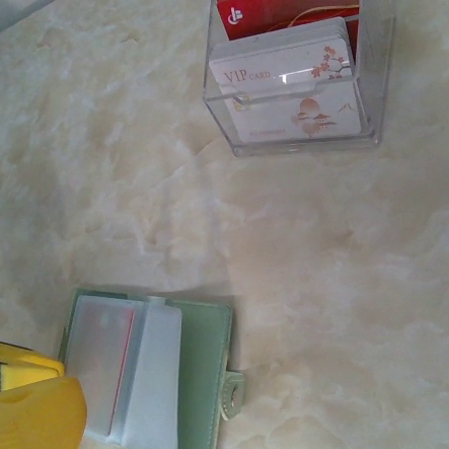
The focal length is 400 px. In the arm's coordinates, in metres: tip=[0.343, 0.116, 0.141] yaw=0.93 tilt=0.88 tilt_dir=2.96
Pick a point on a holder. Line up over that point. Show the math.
Holder: at (172, 394)
Going straight down, the gripper lands at: (400, 384)
Offset right in the image ≈ -0.137 m
Offset up in the image ≈ -0.006 m
Image right, in the arm's axes = (cos(yaw), sin(yaw)) = (cos(0.93), sin(0.93)) = (0.598, 0.802)
Image up, in the arm's axes = (-sin(yaw), cos(yaw)) = (-0.802, 0.598)
Move = offset right * image right + offset up * image up = -0.137 * (0.598, 0.802) + (-0.006) * (-0.802, 0.598) = (-0.077, -0.113) m
New position = tip + move = (0.343, 0.116) + (-0.077, -0.113) = (0.266, 0.003) m
Distance to move = sqrt((-0.077)^2 + (-0.113)^2) = 0.137 m
Lined up already (within 0.02 m)? 0.137 >= 0.02, so no
